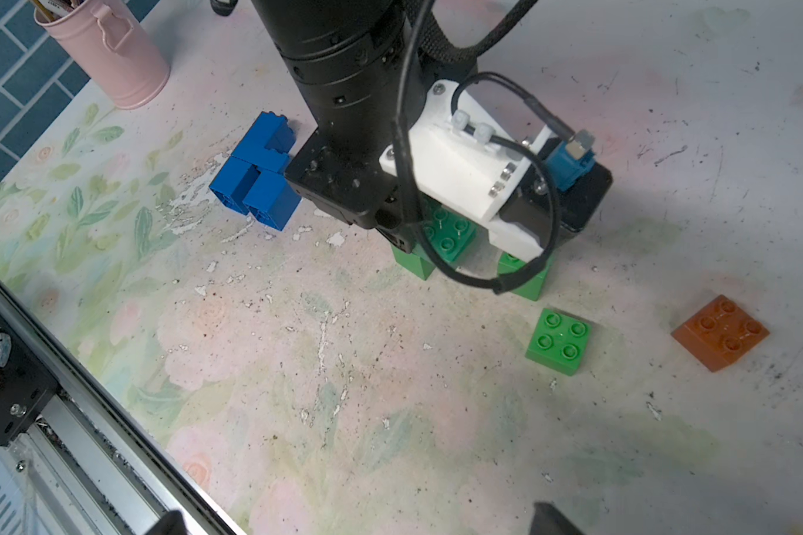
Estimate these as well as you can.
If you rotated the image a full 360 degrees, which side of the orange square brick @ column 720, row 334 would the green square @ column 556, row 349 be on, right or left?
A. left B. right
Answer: A. left
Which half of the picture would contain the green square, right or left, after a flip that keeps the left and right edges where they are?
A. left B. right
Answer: B. right
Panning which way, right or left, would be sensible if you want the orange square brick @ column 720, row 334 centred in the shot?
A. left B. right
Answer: B. right
